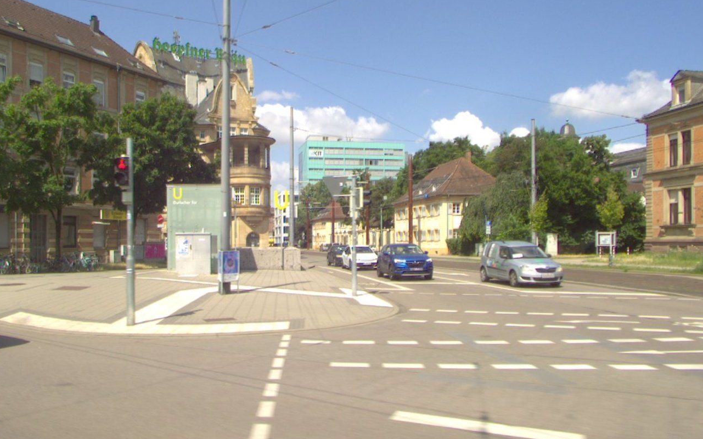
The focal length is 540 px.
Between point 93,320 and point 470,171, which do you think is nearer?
point 93,320

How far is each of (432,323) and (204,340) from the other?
15.5 feet

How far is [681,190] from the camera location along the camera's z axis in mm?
43301

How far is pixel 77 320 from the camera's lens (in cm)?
1047

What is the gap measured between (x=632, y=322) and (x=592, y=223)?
1927 inches

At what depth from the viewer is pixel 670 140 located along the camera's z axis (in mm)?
44600

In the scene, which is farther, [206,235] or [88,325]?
[206,235]

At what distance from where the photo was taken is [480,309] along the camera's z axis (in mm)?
13532

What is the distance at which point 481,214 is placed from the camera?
60612 mm

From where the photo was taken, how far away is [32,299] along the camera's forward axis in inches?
529

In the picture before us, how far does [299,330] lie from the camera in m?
10.1

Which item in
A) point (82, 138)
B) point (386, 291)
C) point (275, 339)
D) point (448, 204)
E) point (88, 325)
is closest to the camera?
point (275, 339)

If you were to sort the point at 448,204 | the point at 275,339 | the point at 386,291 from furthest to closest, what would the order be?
the point at 448,204
the point at 386,291
the point at 275,339

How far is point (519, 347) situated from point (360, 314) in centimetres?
467

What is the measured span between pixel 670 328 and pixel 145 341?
913 centimetres

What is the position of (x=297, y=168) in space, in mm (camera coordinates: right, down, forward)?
(-4797, -4260, 47297)

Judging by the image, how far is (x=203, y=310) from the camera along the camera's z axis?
12.1m

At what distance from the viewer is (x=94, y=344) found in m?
8.19

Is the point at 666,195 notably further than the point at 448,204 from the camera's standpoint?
No

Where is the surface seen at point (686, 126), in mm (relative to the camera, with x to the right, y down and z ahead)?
(24473, -6550, 43048)

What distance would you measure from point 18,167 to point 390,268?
875 inches

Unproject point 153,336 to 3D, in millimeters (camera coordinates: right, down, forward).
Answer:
(-3495, 1985, 9127)

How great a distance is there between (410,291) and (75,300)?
10.6 metres
